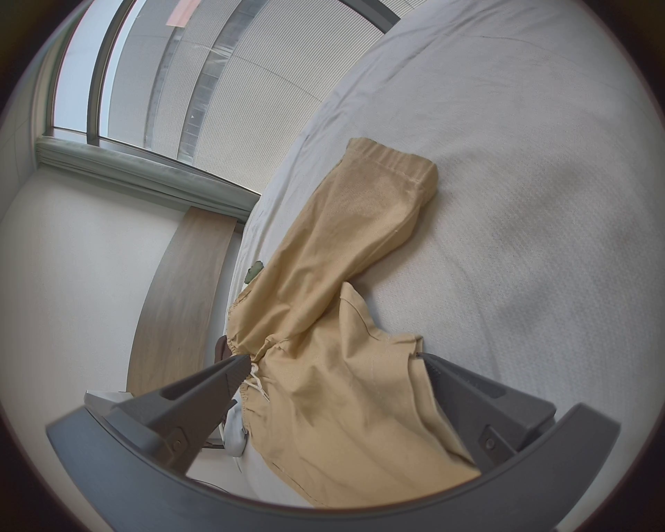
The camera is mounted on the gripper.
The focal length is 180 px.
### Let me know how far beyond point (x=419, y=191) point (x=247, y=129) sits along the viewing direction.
Point (x=247, y=129) is farther by 772 millimetres.

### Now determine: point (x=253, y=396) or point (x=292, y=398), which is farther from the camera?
Farther: point (x=253, y=396)

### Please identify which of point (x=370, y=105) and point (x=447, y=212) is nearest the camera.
Point (x=447, y=212) is closer to the camera.

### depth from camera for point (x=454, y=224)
108 millimetres, roughly.

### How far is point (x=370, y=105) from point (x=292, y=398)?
Around 469 millimetres, point to point.

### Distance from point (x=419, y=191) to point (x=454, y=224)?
Just about 34 millimetres.

